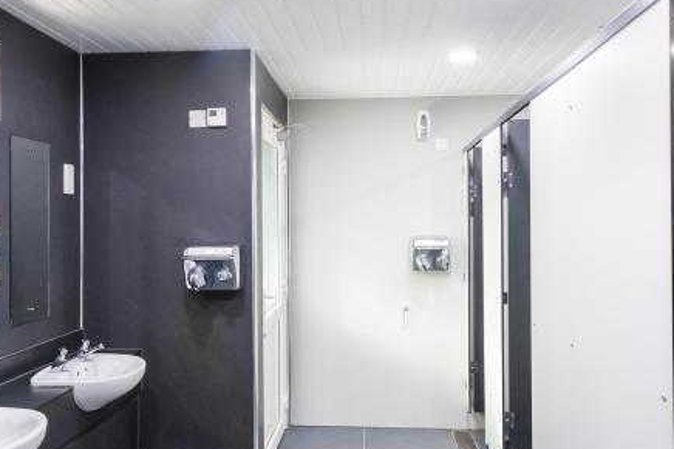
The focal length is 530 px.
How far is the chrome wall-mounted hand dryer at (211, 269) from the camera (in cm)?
311.7
